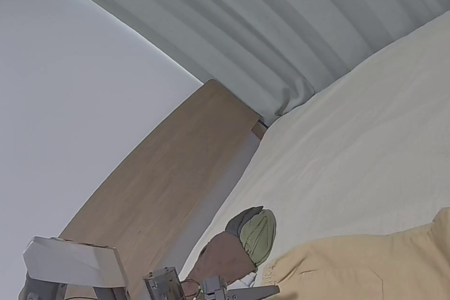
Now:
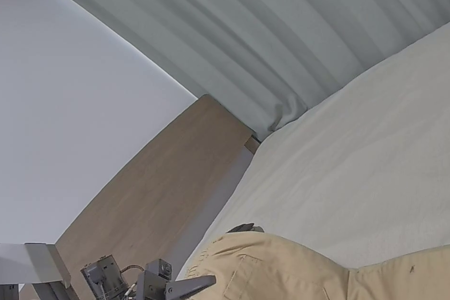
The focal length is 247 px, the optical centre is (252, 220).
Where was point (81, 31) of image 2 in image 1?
[84, 19]
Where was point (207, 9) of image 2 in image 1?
out of view
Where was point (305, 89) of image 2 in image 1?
[313, 73]
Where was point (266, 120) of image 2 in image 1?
[273, 104]
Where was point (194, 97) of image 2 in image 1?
[200, 82]
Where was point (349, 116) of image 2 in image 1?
[358, 98]
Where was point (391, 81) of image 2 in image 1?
[401, 63]
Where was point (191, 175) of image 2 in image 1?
[198, 160]
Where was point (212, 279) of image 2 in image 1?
moved
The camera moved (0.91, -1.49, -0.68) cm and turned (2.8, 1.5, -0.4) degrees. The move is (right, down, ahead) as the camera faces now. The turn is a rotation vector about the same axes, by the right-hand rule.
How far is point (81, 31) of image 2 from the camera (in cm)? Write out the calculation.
Match in image 1: (84, 19)
Lens distortion: too large to triangulate
Depth by eye ~ 109.2 cm
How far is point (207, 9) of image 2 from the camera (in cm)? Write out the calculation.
Match in image 1: out of view, so can't triangulate
Depth by eye ~ 99.6 cm
